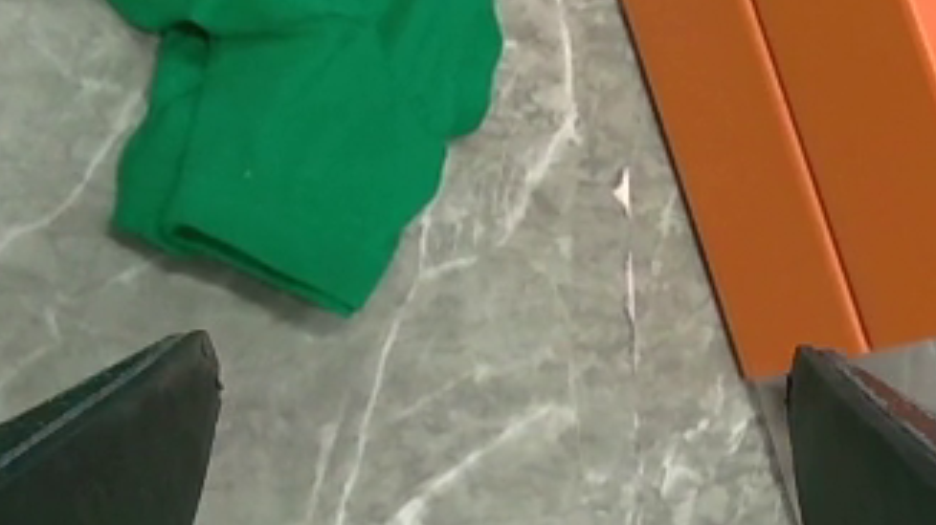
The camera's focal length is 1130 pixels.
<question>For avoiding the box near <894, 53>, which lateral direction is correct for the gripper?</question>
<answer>Left.</answer>
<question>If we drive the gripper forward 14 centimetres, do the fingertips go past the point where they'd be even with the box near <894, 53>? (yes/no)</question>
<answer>No.</answer>
